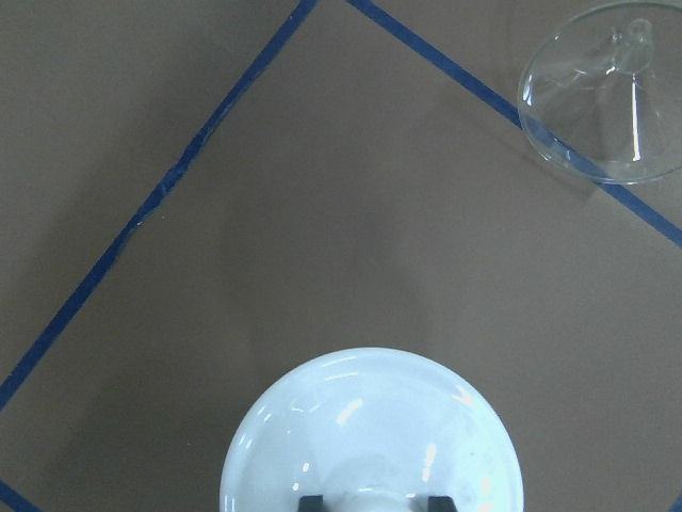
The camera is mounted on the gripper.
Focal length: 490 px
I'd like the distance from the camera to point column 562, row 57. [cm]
Around 33.8 centimetres.
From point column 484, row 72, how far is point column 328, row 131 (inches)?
That's roughly 4.5 inches.
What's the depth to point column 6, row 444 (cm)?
The depth is 31.8 centimetres.
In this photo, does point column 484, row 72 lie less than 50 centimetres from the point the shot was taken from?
Yes.
